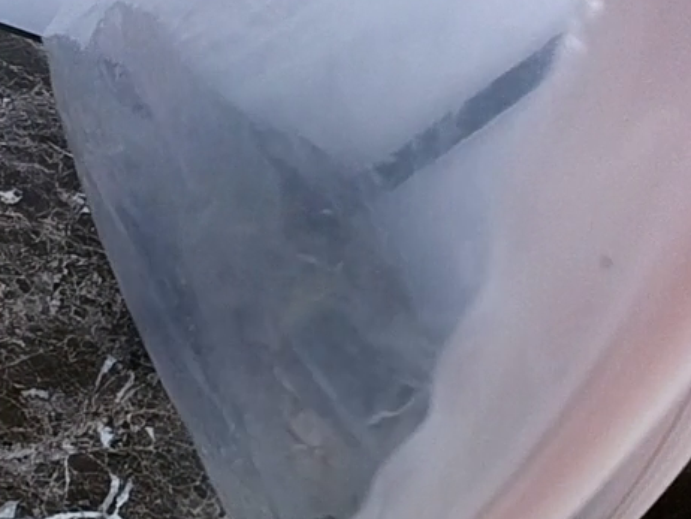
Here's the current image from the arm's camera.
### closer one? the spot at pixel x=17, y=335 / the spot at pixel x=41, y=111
The spot at pixel x=17, y=335.

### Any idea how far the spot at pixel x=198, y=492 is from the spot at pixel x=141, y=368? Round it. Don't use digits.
Nine centimetres.

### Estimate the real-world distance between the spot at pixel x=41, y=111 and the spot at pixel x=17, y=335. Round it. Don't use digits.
Eighteen centimetres.

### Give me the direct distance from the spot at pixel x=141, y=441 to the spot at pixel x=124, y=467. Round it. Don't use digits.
Two centimetres.

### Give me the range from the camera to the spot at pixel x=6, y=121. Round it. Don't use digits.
Thirty centimetres.

